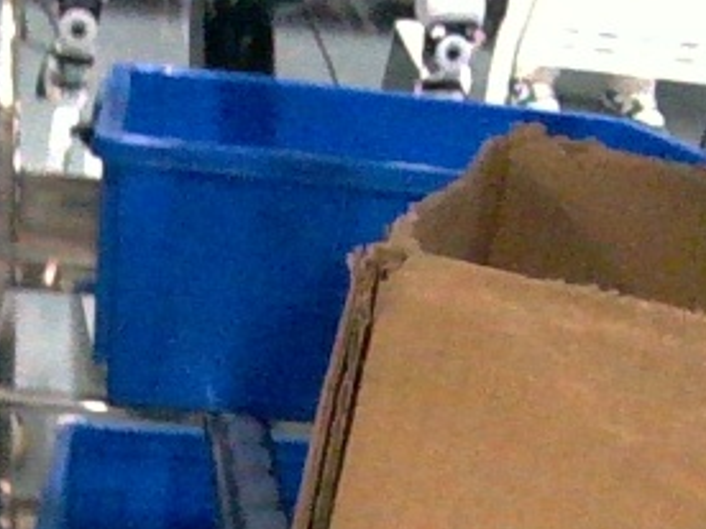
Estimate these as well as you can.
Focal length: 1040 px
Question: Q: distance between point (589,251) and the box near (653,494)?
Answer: The Euclidean distance from point (589,251) to the box near (653,494) measures 12.0 inches.

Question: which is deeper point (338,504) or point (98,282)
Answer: When point (338,504) and point (98,282) are compared by camera distance, the farther is point (98,282).

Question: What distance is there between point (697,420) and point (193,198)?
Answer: The actual distance between point (697,420) and point (193,198) is close to 14.4 inches.

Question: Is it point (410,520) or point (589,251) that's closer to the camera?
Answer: Measured from the camera, the closer of point (410,520) and point (589,251) is point (410,520).

